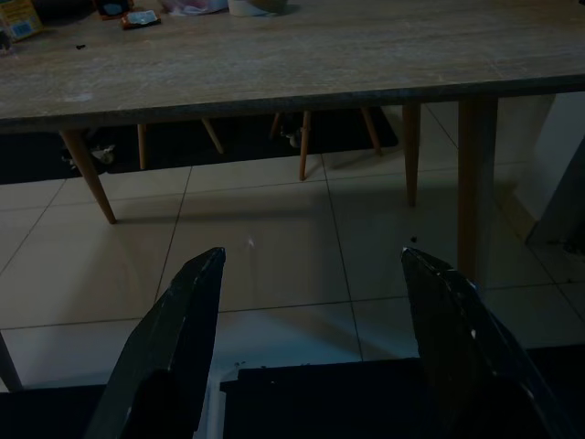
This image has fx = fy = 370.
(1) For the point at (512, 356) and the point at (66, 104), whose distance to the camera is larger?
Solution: the point at (66, 104)
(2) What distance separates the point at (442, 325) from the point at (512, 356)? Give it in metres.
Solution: around 0.018m
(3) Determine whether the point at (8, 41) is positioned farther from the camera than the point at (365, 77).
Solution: yes
